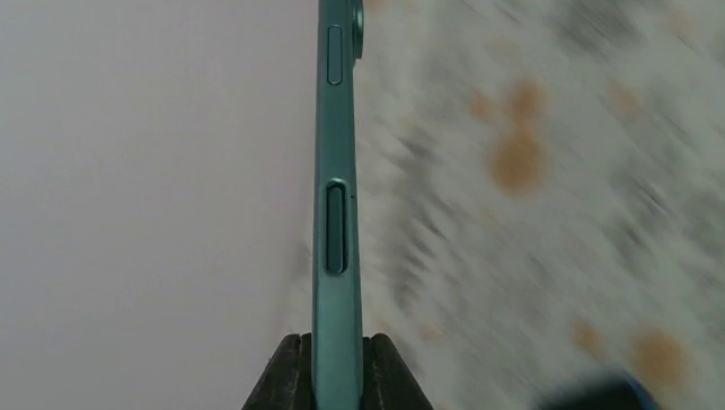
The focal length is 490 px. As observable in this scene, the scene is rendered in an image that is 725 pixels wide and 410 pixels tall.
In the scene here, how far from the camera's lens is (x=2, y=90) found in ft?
1.254

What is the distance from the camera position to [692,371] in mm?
250

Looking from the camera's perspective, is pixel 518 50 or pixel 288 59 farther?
pixel 288 59

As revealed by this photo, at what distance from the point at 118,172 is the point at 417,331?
1.030ft

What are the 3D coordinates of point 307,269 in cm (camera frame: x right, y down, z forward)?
(-6.6, 7.5, 57.2)

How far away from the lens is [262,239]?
0.563 m

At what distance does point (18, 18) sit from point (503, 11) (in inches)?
15.29

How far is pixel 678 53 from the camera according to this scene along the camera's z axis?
264 mm

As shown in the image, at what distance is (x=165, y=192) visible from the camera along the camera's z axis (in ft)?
1.590

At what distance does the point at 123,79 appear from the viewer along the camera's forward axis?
43.3 centimetres

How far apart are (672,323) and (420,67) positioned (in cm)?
27.4

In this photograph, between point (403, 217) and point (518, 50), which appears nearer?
point (518, 50)

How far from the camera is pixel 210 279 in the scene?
21.32 inches

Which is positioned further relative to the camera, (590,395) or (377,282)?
(377,282)

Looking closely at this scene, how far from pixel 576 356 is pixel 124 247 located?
410mm

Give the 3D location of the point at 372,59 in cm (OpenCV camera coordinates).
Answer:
(1.0, -14.9, 49.3)

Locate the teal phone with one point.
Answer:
[337, 140]

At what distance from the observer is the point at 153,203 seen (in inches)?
18.96
